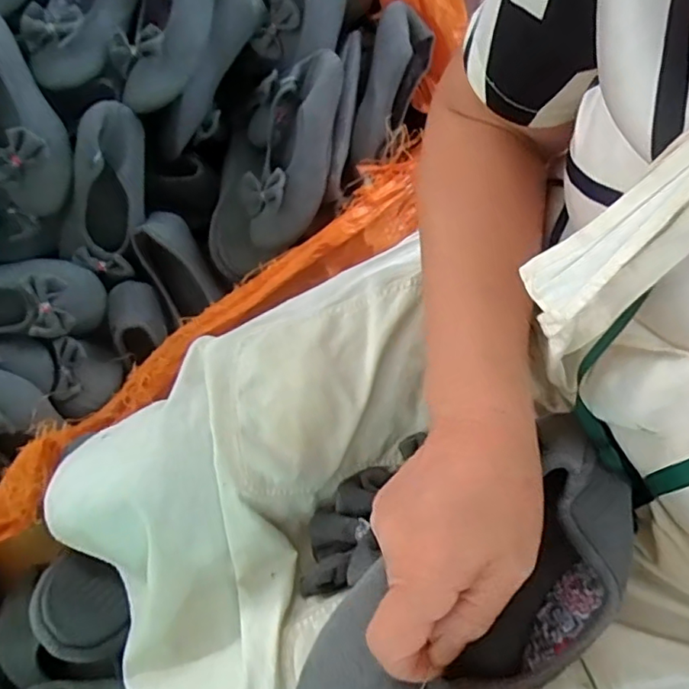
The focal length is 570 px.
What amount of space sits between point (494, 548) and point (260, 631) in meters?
0.155

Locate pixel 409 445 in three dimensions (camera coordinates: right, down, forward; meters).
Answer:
(0.043, 0.066, 0.387)

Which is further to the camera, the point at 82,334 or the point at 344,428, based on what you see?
the point at 82,334

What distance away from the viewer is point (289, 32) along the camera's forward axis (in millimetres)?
707

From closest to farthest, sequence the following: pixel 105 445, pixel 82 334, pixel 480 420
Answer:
pixel 480 420
pixel 105 445
pixel 82 334

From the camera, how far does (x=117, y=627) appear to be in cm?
50.7

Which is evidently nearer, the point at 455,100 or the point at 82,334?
the point at 455,100

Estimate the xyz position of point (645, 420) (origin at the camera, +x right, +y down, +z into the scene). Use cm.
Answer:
(14.1, 3.5, 27.4)

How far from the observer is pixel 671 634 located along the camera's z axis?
0.333 meters

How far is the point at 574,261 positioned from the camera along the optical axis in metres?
0.223

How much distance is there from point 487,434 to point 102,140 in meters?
0.584

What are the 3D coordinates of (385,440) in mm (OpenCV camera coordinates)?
(28, 65, 395)

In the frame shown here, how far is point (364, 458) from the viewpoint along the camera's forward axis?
0.394 metres

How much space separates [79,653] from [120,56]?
0.615 meters

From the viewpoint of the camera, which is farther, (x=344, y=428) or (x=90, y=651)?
(x=90, y=651)

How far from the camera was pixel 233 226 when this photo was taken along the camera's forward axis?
69.4cm

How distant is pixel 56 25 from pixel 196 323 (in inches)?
16.14

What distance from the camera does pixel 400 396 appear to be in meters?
0.390

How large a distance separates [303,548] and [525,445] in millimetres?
185

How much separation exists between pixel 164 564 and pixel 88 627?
209 millimetres

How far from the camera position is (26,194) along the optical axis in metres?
0.643

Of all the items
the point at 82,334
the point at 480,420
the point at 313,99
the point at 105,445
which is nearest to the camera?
the point at 480,420

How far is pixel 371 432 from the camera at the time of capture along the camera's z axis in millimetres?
391
